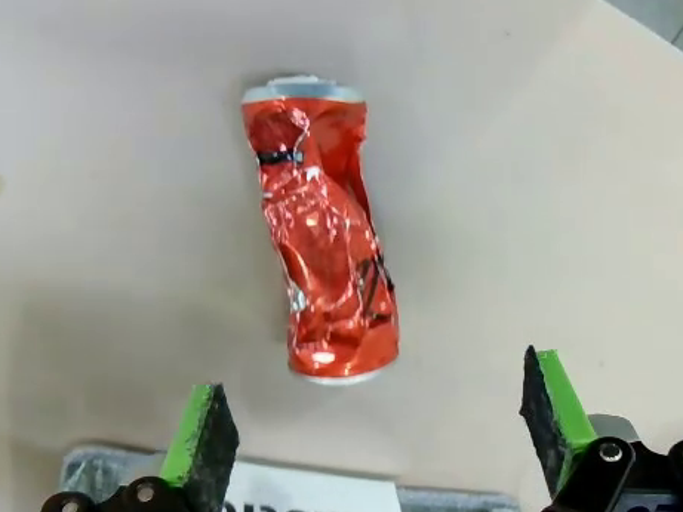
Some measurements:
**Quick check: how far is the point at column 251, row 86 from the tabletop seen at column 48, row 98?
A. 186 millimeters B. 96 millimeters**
B

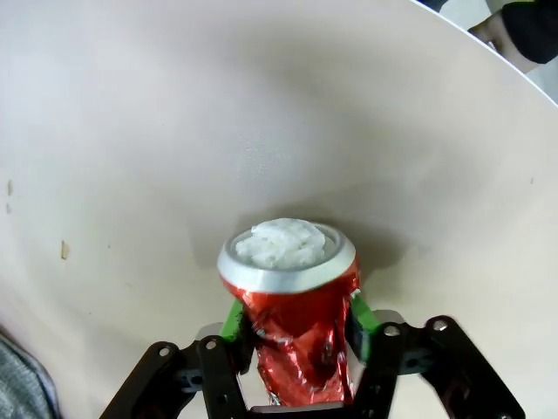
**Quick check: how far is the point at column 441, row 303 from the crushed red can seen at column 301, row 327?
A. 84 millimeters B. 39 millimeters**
A

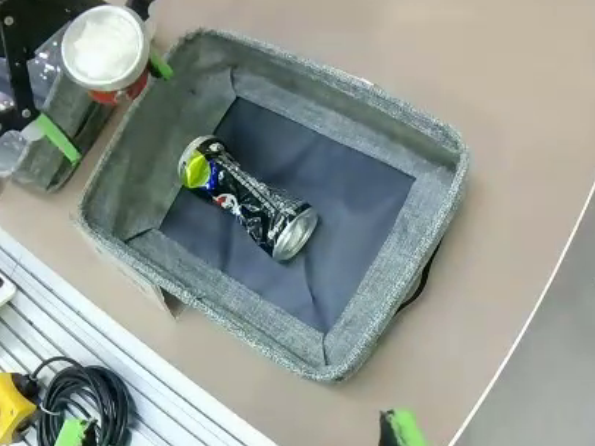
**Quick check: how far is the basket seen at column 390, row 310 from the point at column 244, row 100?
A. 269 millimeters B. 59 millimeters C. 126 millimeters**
A

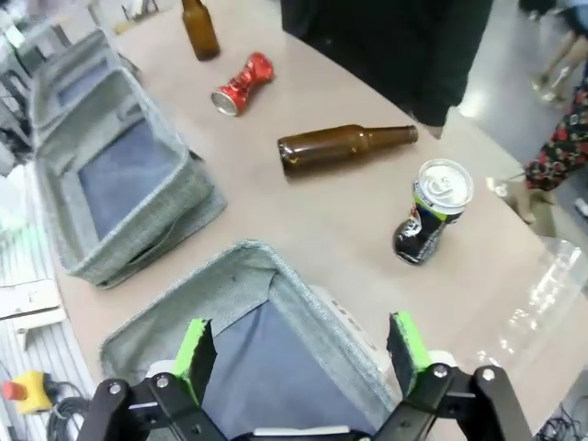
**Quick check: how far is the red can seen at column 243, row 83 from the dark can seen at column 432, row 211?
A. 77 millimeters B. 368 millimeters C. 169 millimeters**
B

